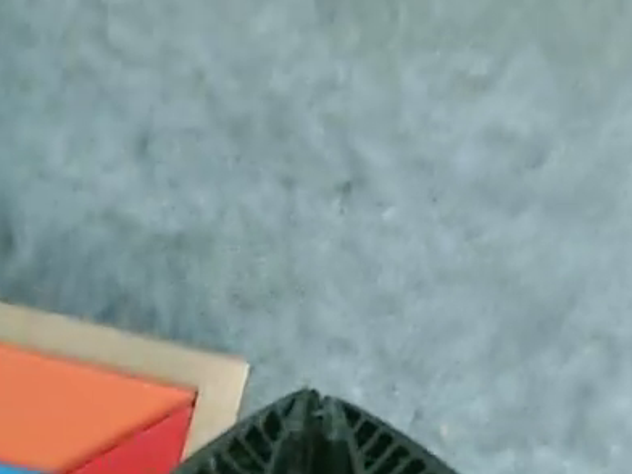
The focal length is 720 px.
Prompt: In three-dimensional space, how far apart are the spot at pixel [134, 149] and the spot at pixel [453, 244]? No need to be exact.
Response: About 9 centimetres

Prompt: Please compute the straight-line distance between the spot at pixel [466, 2] and the spot at pixel [10, 440]. No need to be exact.
Response: About 19 centimetres

Prompt: Give an estimate of the distance between the spot at pixel [147, 120] and the spot at pixel [157, 358]. No need to be exact.
Response: About 7 centimetres

